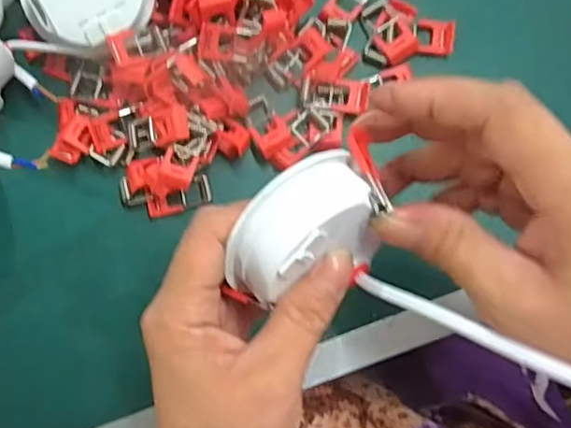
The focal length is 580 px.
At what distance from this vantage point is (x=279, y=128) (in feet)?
1.067

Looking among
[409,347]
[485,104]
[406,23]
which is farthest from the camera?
[406,23]

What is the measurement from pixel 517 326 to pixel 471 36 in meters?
0.224

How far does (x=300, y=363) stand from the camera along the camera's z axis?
0.698 ft

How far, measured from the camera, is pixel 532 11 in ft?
1.203

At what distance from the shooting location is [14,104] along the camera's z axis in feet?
1.069

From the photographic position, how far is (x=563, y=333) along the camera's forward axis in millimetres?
205

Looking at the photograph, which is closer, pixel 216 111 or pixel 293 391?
pixel 293 391

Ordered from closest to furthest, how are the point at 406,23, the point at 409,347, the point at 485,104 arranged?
1. the point at 485,104
2. the point at 409,347
3. the point at 406,23

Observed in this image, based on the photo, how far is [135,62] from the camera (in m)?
0.307

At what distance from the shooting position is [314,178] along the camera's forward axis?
0.220m

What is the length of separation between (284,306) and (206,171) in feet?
0.427

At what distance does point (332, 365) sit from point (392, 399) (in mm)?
72

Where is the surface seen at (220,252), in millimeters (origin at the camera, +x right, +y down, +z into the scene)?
(-26, 15, 217)

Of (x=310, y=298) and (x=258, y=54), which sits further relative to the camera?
(x=258, y=54)

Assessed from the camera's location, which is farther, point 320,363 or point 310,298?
point 320,363

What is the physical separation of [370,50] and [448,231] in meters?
0.155

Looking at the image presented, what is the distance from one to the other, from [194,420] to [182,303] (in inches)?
1.68

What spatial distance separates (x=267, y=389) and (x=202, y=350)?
0.091 ft

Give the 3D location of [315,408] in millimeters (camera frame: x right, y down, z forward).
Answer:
(16, 121, 356)

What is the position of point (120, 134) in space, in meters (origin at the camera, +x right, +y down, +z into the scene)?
(-0.095, -0.045, 0.319)

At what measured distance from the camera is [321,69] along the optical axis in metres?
0.332

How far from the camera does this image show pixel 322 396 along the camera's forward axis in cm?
36.0
